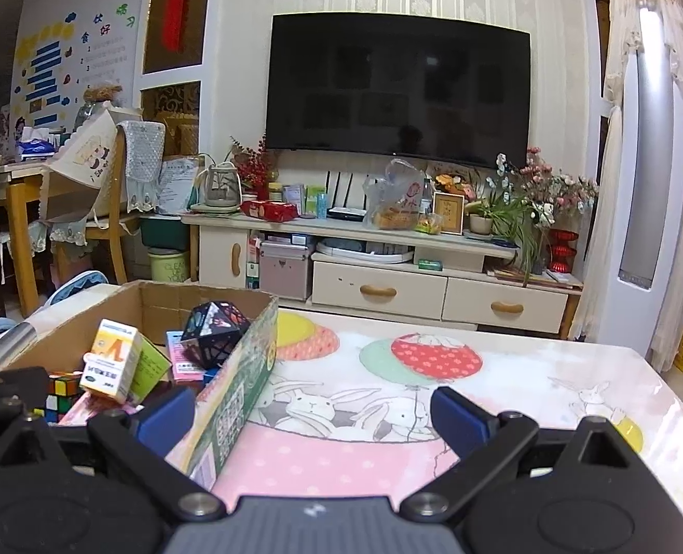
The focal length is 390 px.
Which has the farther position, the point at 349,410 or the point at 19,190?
the point at 19,190

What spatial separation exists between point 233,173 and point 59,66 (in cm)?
161.6

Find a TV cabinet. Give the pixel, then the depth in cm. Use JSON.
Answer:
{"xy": [368, 274], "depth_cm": 146.8}

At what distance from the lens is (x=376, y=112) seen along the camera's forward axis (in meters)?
1.54

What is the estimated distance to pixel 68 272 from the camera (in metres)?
1.60

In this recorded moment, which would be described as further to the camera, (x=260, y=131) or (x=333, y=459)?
(x=260, y=131)

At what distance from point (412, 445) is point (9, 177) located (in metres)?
1.75

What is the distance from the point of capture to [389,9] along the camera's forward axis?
1.45 metres

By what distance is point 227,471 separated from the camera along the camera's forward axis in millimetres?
304

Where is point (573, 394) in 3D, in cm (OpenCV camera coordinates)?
(32.5, 15.6, 45.1)

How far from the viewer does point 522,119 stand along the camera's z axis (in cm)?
144.0

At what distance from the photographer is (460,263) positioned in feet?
4.80

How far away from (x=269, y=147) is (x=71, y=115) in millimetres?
1387

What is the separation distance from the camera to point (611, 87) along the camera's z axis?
3.692 feet

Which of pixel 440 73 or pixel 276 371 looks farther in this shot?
pixel 440 73

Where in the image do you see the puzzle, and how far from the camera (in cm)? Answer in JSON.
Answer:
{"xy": [215, 334], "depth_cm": 33.9}

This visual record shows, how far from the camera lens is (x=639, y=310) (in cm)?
118.1

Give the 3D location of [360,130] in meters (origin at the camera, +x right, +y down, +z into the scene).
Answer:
(0.089, -0.625, 1.577)

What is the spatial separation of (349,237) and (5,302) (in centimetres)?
166.2

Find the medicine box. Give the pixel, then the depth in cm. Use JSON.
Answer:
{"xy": [111, 367], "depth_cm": 27.0}
